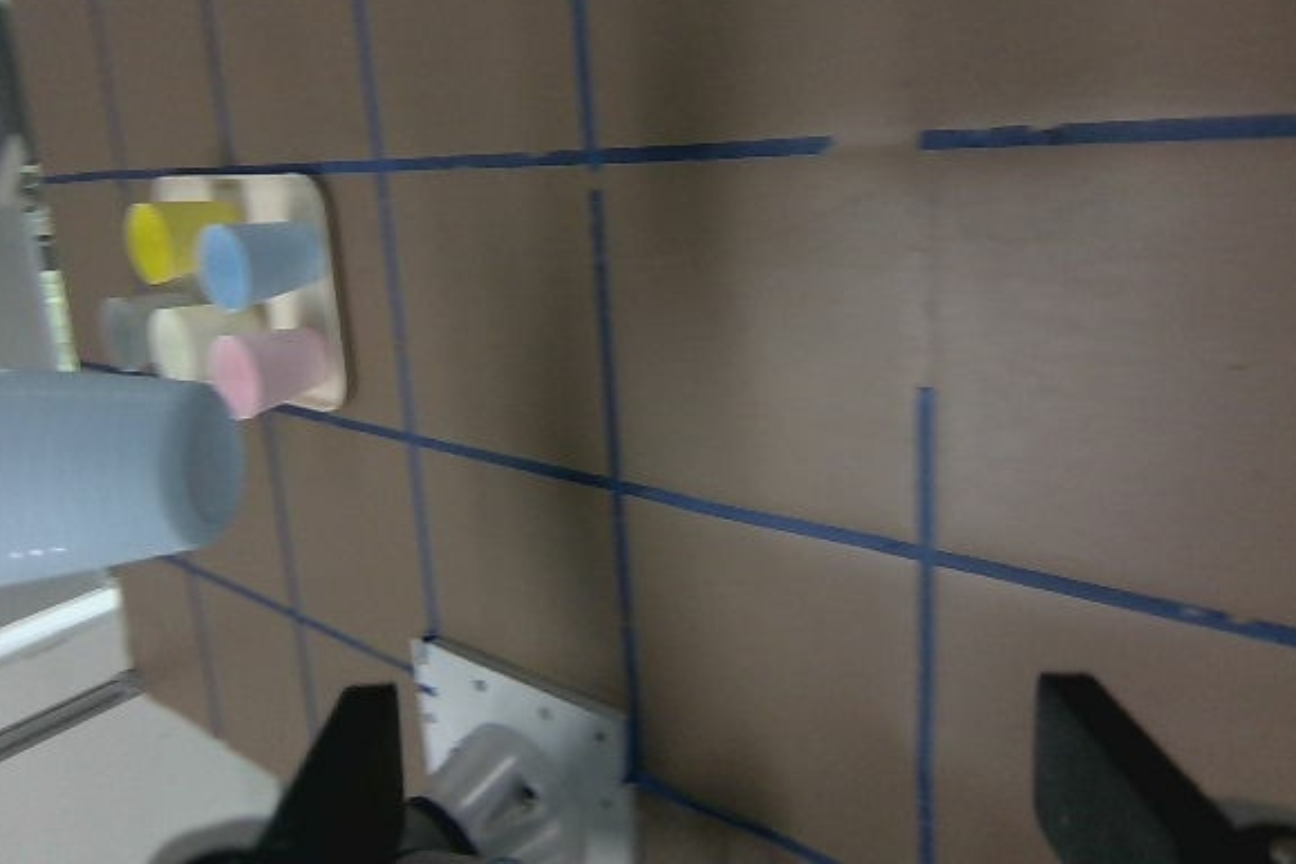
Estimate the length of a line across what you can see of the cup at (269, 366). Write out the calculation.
True size ≈ 6.5 cm
Opposite edges: (265, 331), (274, 405)
Size in the image = √((274 − 265)² + (405 − 331)²) = 75 px
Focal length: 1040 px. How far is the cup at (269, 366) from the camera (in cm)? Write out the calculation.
Distance from the camera = focal length × true size / size in the image = 1040 × 6.5 / 75 = 90.1 cm
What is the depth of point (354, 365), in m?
0.948
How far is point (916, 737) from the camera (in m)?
0.647
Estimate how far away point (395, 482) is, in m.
0.950
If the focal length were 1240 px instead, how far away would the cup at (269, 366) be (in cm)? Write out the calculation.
Distance from the camera = focal length × true size / size in the image = 1240 × 6.5 / 75 = 107.5 cm
